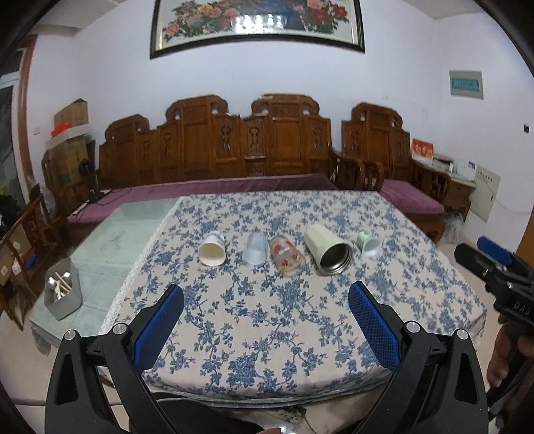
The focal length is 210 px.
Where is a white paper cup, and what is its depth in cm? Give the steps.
Position in the image: (212, 250)
Opposite edges: (197, 251), (225, 247)
Size in pixels = √((225 − 197)² + (251 − 247)²) = 28 px
Actual size ≈ 7.2 cm
Depth = focal length × actual size / size in pixels = 210 × 7.2 / 28 = 54.0 cm
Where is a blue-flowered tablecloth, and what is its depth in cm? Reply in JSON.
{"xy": [267, 334], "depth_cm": 34.4}
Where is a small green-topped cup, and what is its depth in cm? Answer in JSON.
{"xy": [368, 243], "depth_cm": 53.7}
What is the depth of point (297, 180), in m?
1.401
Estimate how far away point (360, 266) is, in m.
0.497
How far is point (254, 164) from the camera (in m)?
1.506
